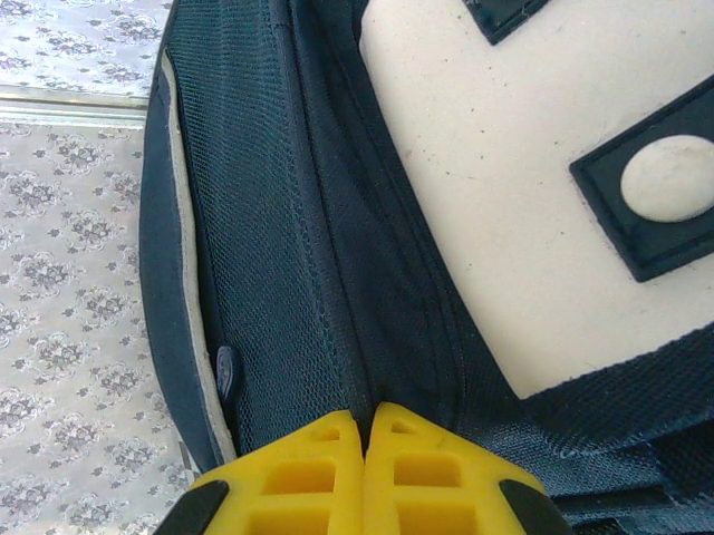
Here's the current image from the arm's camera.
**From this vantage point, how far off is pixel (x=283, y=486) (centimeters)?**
7.1 centimeters.

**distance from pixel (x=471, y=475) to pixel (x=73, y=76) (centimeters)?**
72.0 centimeters.

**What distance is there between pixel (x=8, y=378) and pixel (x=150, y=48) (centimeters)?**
47.2 centimeters.

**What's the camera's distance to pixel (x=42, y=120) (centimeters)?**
62.3 centimeters.

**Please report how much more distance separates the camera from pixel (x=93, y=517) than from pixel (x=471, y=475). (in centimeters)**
54.3 centimeters.

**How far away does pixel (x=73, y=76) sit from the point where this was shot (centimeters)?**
58.4 centimeters.

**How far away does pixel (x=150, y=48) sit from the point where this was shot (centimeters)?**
55.4 centimeters.

